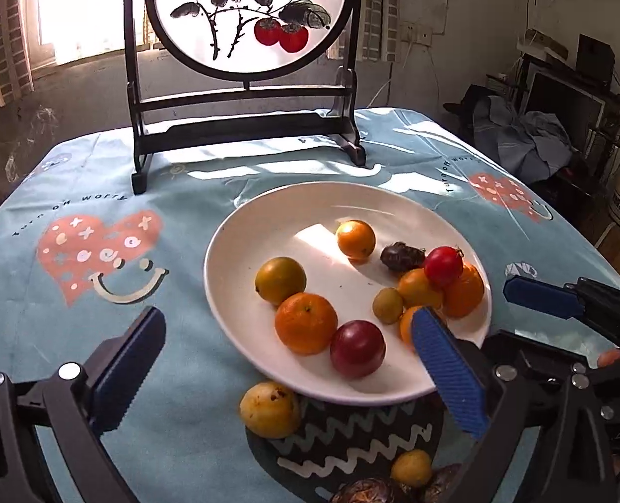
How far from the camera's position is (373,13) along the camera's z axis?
0.753m

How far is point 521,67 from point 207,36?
1.581 metres

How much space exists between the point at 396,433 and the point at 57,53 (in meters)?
1.244

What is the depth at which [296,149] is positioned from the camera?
479 millimetres

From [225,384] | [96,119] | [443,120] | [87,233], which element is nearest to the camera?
[225,384]

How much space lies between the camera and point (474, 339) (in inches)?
8.34

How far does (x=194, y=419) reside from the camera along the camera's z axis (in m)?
0.175

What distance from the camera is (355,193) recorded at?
1.161 ft

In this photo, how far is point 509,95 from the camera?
44.64 inches

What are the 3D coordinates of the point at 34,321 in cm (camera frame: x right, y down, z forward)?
(-24.5, 7.3, 18.7)

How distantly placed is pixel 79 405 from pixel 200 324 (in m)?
0.185

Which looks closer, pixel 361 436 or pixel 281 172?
pixel 361 436

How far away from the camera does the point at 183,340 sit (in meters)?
0.220

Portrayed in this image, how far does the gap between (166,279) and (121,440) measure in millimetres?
156

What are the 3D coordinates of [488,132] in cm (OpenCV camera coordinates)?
(69.6, -43.5, 96.2)

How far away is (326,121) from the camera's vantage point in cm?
48.5

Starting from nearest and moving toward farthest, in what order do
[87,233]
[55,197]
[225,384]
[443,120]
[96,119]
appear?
[225,384] → [87,233] → [55,197] → [96,119] → [443,120]

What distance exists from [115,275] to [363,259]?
0.801 ft

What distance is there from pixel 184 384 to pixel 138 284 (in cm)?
11.1

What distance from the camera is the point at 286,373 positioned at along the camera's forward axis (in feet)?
0.635

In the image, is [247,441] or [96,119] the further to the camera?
[96,119]

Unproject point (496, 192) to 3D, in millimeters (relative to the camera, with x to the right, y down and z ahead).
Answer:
(305, -88, 423)

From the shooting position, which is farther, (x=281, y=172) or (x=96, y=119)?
(x=96, y=119)
